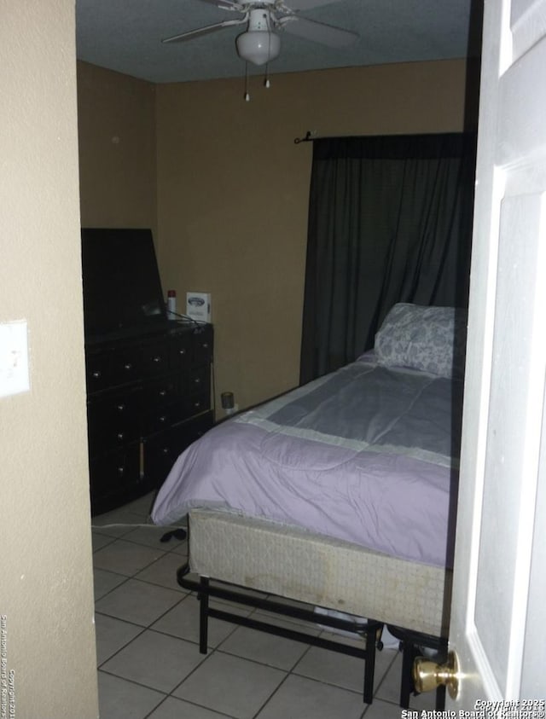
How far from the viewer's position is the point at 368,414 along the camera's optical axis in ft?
8.75

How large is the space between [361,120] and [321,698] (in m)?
3.11

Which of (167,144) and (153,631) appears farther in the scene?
(167,144)

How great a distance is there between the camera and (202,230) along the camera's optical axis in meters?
4.50

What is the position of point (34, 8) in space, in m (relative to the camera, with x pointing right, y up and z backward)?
(-0.38, 0.56, -1.04)

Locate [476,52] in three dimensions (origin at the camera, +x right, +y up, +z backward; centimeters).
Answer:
(104, 157, -335)

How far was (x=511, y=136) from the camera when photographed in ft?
2.73

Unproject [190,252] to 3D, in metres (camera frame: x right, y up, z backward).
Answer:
(-0.57, 0.74, -4.56)

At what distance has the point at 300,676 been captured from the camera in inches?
92.1

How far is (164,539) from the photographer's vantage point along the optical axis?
3.29m

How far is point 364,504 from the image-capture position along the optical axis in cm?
212

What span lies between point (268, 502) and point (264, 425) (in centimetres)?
35

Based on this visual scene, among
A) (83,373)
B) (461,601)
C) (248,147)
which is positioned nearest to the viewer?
(461,601)

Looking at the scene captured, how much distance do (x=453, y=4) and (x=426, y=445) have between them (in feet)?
6.22

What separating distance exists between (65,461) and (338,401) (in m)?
1.79

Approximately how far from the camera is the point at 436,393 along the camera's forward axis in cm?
300

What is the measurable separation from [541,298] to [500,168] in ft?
0.83

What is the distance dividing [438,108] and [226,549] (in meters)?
2.75

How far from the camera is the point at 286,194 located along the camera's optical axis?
4.22 metres

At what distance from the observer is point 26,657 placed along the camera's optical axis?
1.15m

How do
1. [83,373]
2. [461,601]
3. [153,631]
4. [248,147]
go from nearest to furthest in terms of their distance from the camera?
[461,601], [83,373], [153,631], [248,147]

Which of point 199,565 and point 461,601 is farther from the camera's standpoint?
point 199,565

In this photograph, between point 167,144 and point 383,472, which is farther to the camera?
point 167,144
